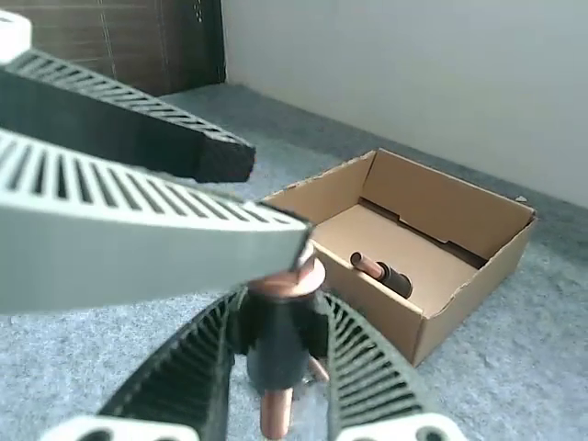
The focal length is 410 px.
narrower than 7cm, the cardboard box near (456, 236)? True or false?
False.

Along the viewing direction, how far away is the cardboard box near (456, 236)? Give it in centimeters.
Approximately 34cm.

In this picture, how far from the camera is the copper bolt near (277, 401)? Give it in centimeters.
Approximately 13cm.

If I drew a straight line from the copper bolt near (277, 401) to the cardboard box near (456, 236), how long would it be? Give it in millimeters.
Approximately 258mm.

